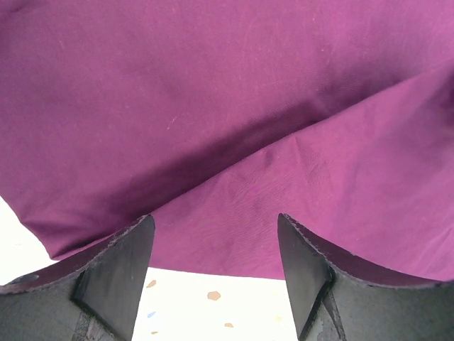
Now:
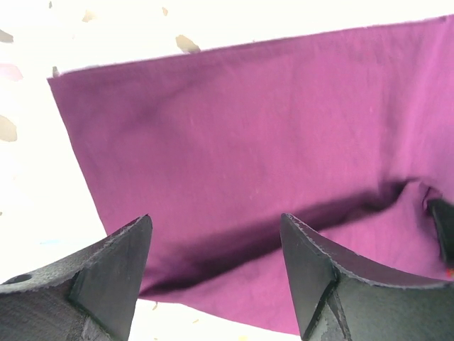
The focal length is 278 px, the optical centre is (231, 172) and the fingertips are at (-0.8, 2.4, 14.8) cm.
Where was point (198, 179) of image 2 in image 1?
[95, 115]
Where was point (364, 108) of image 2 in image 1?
out of view
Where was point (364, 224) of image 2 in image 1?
[309, 135]
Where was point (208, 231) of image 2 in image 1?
[127, 175]
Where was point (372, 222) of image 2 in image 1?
[319, 132]
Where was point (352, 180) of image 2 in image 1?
[285, 90]
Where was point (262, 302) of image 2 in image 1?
[208, 242]
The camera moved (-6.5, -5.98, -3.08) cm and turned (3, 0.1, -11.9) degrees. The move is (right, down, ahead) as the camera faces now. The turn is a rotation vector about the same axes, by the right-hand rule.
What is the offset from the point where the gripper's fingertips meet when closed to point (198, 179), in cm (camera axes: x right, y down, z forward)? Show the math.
Match in image 1: (95, 115)
Lens distortion: small
Without the rotation = (95, 115) rotated by (-3, -0.1, 11.9) degrees = (109, 103)
Parallax in x = 109 − 198 = -89 px
Pixels from centre = 109 − 231 = -122 px
Depth = (focal length × move right − pixels from centre × move ahead) / parallax = (278 × (-6.5) − (-122) × (-3.08)) / (-89) = (-1807 − 375.76) / (-89) = -2182.76 / (-89) = 24.5 cm
Right of the camera = (x − centre x) × depth / focal length = (198 − 231) × 24.5 / 278 = -2.9 cm
Down from the camera = (y − centre y) × depth / focal length = (179 − 172) × 24.5 / 278 = 0.6 cm
From the fingertips = (right, down, depth) − fingertips = (-2.9, 0.6, 24.5) − (-0.8, 2.4, 14.8) = (-2.1, -1.8, 9.7) cm
Is that point where the fingertips would close? no
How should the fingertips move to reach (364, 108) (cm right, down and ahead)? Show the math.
Match in image 1: out of view, so can't triangulate
Estimated depth ≈ 26.4 cm
Right of the camera = (x − centre x) × depth / focal length = (364 − 231) × 26.4 / 278 = 12.6 cm
Down from the camera = (y − centre y) × depth / focal length = (108 − 172) × 26.4 / 278 = -6.1 cm
From the fingertips = (right, down, depth) − fingertips = (12.6, -6.1, 26.4) − (-0.8, 2.4, 14.8) = (13.4, -8.5, 11.6) cm
Is that point where the fingertips would close? no
